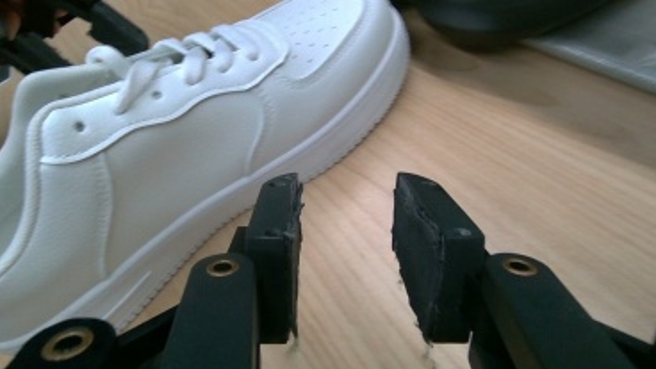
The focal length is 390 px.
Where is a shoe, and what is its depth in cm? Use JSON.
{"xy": [152, 136], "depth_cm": 15.7}
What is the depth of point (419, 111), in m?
0.22
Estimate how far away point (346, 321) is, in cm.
17.2
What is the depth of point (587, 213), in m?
0.17
